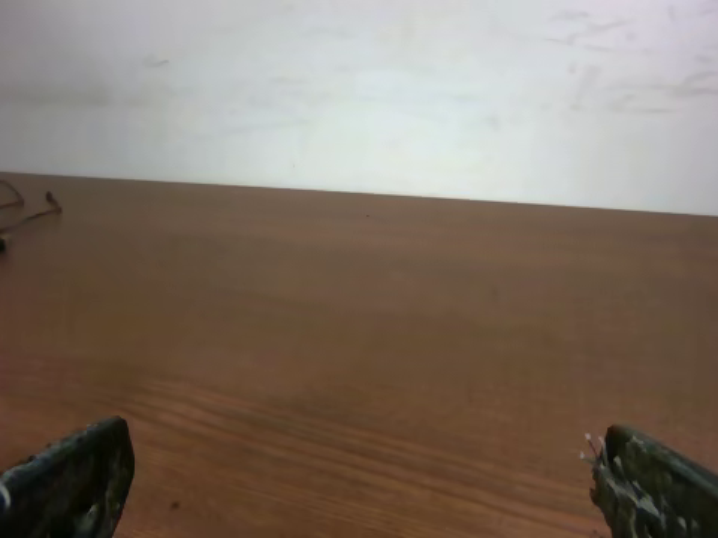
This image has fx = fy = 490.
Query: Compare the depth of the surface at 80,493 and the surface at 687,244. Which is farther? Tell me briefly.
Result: The surface at 687,244 sits farther back.
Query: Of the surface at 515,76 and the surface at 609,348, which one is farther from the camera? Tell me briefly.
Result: Farther: the surface at 515,76
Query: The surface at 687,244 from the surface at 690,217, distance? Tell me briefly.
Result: It comes to 7.2cm.
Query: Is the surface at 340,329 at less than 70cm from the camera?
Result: Yep
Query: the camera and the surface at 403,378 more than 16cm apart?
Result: Yep
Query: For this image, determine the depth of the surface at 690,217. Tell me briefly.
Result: The surface at 690,217 sits about 52.7cm away.
